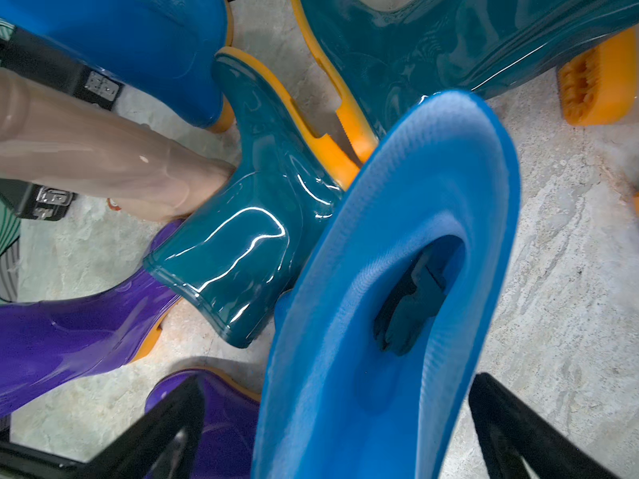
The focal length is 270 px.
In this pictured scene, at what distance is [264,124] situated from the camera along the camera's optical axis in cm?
31.1

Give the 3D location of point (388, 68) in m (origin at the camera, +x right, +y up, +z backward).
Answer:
(0.074, 0.168, -0.280)

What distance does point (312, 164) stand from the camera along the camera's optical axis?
30.9cm

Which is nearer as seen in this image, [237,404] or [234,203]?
[234,203]

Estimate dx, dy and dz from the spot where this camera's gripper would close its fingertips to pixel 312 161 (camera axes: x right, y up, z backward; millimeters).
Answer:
(-12, 133, -213)

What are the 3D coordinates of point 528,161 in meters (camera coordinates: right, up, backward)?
(0.240, 0.083, -0.295)

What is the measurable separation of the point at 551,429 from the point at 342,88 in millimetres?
310

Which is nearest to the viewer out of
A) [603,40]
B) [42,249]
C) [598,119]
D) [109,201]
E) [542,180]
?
[603,40]

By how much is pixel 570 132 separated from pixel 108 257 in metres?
0.695

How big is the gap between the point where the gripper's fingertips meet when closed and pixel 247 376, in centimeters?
34.6

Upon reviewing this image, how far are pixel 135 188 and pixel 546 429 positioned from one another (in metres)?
0.331

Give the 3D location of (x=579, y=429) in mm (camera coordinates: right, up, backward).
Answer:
(274, -187, -271)

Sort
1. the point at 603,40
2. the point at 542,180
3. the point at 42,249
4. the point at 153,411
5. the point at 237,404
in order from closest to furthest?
the point at 153,411 < the point at 603,40 < the point at 542,180 < the point at 237,404 < the point at 42,249

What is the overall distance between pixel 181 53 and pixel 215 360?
0.387 metres

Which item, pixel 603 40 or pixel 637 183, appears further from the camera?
pixel 637 183

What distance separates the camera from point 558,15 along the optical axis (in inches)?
8.48

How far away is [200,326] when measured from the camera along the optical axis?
1.386ft

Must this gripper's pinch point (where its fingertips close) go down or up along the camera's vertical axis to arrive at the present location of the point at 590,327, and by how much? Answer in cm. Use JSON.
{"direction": "down", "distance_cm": 3.8}

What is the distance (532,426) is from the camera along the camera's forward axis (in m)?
0.067

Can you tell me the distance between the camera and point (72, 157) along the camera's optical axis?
0.663ft

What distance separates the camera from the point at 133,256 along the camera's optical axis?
1.551 feet

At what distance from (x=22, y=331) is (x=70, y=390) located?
32.5 centimetres

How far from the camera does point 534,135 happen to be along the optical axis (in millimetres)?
294

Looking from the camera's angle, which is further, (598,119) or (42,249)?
(42,249)

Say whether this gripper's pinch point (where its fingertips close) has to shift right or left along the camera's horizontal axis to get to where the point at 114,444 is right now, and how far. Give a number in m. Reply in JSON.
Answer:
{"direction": "left", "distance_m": 0.057}

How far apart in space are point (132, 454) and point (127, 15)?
13.69 inches

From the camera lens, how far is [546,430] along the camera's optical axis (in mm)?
66
